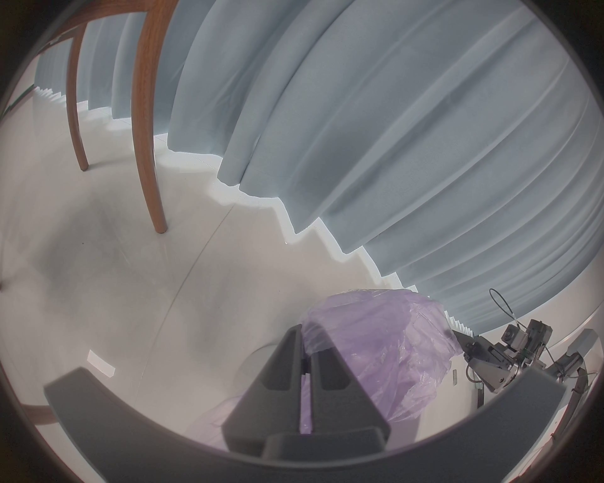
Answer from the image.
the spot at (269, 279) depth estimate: 38.1 centimetres
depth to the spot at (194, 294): 27.3 centimetres
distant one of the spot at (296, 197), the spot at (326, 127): the spot at (296, 197)
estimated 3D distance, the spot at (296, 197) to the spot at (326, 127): 20.1 centimetres
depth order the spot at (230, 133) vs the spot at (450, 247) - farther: the spot at (450, 247)
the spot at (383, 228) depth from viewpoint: 44.3 centimetres
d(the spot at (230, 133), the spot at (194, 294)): 42.4 centimetres
